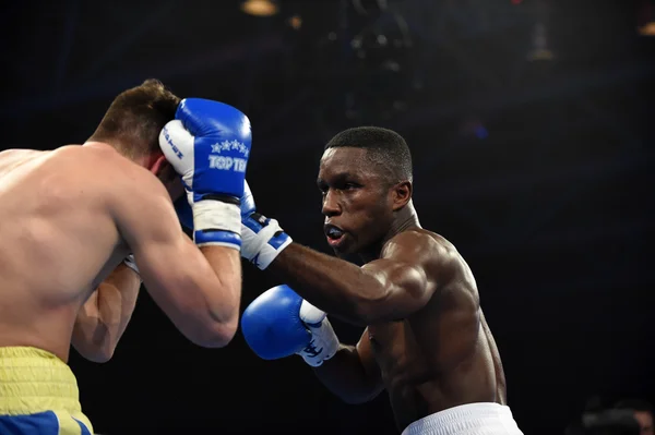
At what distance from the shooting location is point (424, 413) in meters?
2.62

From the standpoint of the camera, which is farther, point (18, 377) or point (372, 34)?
point (372, 34)

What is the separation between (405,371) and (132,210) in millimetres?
1064

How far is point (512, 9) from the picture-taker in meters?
7.11

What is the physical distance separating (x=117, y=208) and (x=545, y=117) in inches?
281

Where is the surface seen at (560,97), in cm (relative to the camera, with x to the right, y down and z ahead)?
(227, -117, 833)

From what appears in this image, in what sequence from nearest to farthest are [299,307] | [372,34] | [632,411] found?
[299,307] < [632,411] < [372,34]

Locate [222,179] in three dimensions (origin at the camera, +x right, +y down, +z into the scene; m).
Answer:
(-0.28, -0.10, 2.24)

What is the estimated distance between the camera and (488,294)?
37.0 feet

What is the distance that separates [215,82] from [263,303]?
5164 mm

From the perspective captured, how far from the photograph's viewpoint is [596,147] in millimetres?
8922

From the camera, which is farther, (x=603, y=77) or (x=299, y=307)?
(x=603, y=77)

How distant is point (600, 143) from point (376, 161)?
21.9ft

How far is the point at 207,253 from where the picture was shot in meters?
2.19

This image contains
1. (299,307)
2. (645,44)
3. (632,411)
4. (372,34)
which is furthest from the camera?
(645,44)

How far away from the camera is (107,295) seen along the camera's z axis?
265 cm

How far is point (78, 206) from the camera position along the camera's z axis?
203cm

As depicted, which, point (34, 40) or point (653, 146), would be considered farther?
point (653, 146)

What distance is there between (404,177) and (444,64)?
17.1ft

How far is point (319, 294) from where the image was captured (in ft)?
7.55

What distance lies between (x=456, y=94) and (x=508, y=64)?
0.56 m

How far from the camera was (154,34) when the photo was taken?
7.42m

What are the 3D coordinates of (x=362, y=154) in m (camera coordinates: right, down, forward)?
(0.12, -0.21, 2.79)
